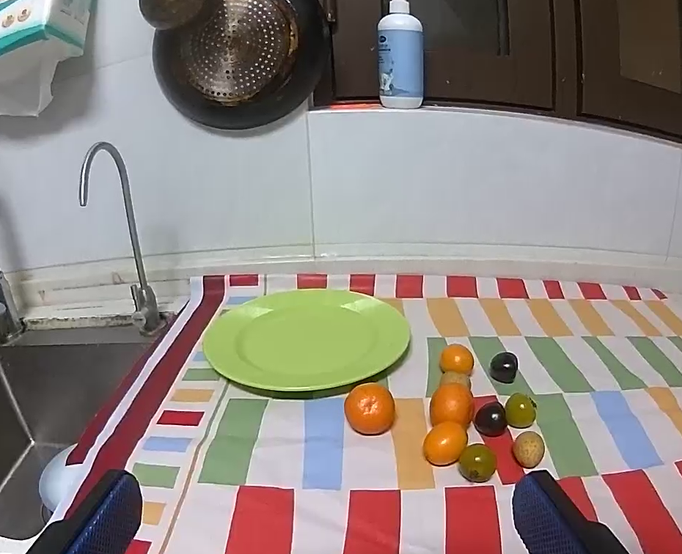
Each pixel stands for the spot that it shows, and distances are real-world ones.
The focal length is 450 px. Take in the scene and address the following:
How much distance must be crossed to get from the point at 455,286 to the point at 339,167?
0.225 meters

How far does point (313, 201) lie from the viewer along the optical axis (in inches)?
23.80

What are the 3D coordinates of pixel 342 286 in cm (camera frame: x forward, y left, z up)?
(61.2, -0.2, -1.2)

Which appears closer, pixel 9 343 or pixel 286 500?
pixel 286 500

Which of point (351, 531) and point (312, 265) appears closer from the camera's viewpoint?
point (351, 531)

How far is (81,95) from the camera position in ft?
1.763

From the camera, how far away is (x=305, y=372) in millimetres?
422

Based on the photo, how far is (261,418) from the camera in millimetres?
365

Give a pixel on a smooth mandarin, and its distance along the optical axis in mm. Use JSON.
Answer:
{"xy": [369, 410], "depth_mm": 334}

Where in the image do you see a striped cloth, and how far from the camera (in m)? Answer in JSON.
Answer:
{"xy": [369, 551], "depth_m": 0.237}

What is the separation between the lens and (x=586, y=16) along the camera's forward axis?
0.546 meters

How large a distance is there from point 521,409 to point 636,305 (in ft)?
1.248

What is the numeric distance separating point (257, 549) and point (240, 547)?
0.011 metres

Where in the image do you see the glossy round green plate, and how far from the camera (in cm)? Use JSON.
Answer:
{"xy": [306, 340], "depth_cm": 48.2}

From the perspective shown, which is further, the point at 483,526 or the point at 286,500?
the point at 286,500

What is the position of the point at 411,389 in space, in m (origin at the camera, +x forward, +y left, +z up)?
(0.400, -0.065, -0.102)

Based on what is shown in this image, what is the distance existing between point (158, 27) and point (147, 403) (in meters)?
0.425

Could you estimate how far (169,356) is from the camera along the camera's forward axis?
46.8cm

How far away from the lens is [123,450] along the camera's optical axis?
322mm

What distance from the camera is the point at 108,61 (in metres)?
0.522
